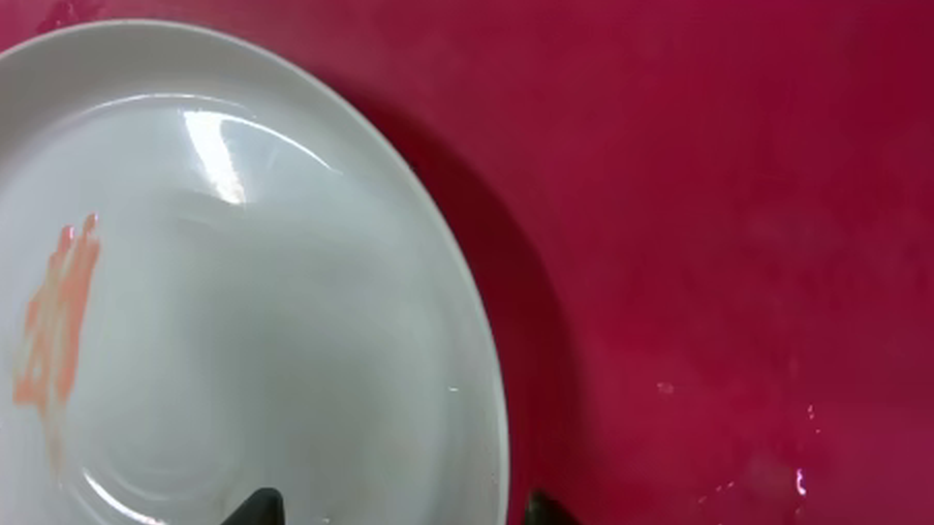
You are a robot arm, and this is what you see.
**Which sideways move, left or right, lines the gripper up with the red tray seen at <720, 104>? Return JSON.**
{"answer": "right"}

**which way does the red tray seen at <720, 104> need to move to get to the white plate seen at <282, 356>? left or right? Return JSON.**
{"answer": "left"}

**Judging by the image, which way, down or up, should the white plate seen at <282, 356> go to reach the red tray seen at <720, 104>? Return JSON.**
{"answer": "up"}

